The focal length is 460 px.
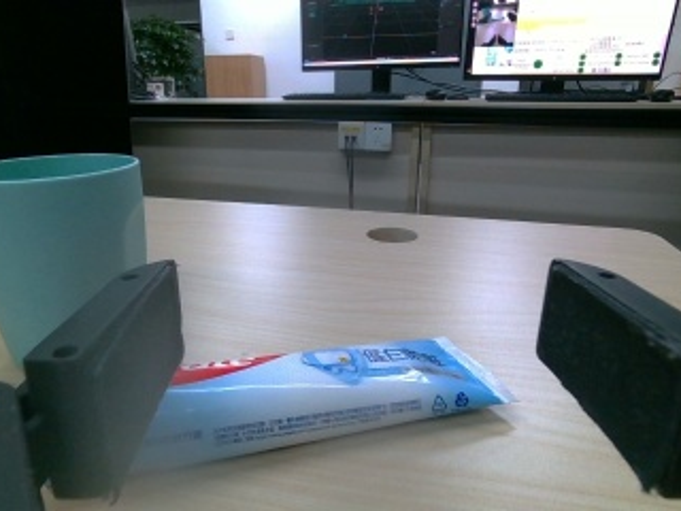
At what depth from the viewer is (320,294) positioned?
1.065 feet

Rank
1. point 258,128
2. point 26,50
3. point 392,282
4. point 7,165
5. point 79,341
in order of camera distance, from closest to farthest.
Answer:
1. point 79,341
2. point 7,165
3. point 392,282
4. point 26,50
5. point 258,128

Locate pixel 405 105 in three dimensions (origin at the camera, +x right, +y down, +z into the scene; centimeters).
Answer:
(15.5, -36.1, 112.0)

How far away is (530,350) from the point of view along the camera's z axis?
0.845ft

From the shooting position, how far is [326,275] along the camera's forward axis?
1.174 ft

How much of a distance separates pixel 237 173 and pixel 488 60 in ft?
3.06

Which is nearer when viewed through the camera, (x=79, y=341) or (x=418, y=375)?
(x=79, y=341)

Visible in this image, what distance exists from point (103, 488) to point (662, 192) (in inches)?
61.86

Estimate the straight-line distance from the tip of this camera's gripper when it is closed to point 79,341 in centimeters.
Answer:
6.4

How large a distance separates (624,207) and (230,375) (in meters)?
1.46

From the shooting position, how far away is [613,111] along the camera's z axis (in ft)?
3.22

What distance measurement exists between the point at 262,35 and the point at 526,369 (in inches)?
118.39

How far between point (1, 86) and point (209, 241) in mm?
1159

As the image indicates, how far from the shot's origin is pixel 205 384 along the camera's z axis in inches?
6.91

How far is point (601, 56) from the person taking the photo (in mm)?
1453

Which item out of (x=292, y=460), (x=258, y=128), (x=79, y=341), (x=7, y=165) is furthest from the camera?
(x=258, y=128)

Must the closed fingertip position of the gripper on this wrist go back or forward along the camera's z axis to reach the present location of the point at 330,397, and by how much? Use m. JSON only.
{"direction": "forward", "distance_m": 0.070}

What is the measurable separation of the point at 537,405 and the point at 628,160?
1.34m

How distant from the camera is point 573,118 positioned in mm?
1008

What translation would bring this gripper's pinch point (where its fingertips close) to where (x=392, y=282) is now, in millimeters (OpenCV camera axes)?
(34, 13, 234)

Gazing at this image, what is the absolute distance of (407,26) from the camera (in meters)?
1.63

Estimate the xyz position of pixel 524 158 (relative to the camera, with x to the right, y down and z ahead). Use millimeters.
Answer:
(534, -282, 1366)

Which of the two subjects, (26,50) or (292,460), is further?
(26,50)

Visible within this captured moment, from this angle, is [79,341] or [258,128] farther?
[258,128]

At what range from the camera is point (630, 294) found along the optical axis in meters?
0.08

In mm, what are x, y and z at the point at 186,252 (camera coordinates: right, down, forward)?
(-137, -3, 404)

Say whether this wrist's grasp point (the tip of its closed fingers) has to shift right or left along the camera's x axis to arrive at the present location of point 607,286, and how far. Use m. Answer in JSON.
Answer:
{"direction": "right", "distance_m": 0.043}
